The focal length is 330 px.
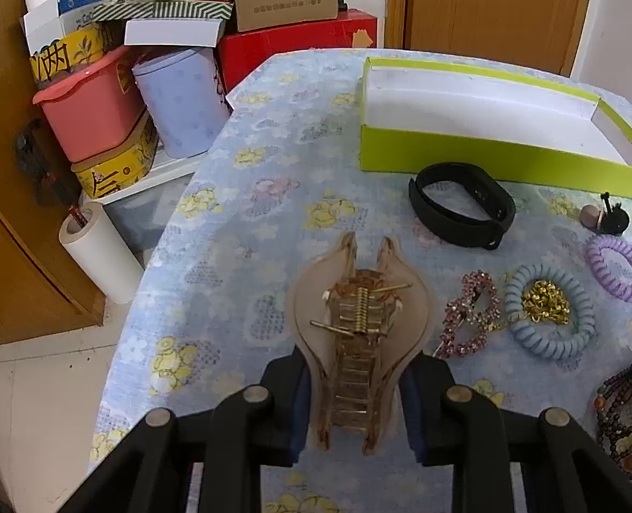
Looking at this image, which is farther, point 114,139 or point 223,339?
point 114,139

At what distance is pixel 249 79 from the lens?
1.359 ft

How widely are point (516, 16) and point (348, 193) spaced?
117.7 centimetres

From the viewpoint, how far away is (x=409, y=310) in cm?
9.8

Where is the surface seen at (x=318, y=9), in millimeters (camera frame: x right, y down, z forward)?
(-12, -581, 618)

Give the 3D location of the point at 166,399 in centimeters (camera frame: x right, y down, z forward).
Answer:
(-6.9, 6.4, 12.8)

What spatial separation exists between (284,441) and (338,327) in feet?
0.13

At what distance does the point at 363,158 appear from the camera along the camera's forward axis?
8.06 inches

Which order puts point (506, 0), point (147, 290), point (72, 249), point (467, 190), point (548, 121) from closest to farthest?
point (147, 290) < point (467, 190) < point (548, 121) < point (72, 249) < point (506, 0)

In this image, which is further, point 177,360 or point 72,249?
point 72,249

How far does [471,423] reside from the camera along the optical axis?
60mm

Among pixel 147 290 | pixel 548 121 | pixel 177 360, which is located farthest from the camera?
pixel 548 121

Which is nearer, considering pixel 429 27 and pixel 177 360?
pixel 177 360

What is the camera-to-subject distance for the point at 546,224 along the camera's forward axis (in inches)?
6.66

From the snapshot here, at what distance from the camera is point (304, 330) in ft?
0.31

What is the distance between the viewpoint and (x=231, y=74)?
684 mm

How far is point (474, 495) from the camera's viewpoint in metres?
0.04

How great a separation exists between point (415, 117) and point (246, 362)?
0.765 feet

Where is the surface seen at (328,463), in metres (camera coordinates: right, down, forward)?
(0.002, 0.079, 0.108)

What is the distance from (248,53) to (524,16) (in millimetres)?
968

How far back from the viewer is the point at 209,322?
15.2 centimetres

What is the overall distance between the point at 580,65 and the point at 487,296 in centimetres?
158.8

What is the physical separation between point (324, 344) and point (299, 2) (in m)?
0.79
